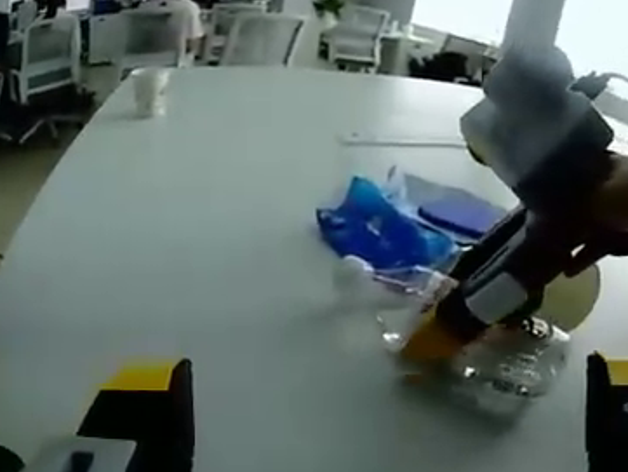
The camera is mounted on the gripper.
Tell me how far into the scene point 247,74 sits, measured from the camera.
about 91.7 cm

What distance separates point 336,417 from the camera?
about 21.0 cm

Let me know whether point 508,291 is farther from the camera than 30 cm.
no

